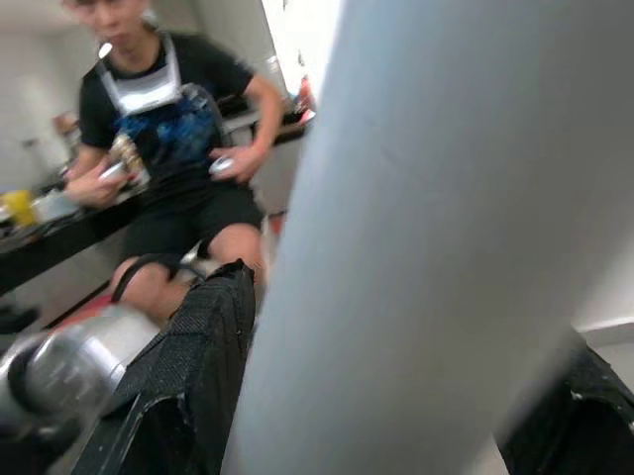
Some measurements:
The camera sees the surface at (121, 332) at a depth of 29.5 centimetres.
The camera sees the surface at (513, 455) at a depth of 6.5 centimetres.
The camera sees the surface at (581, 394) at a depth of 5.8 centimetres.
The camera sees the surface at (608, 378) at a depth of 6.1 centimetres.
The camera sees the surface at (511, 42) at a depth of 3.9 centimetres.
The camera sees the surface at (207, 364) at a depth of 6.5 centimetres.
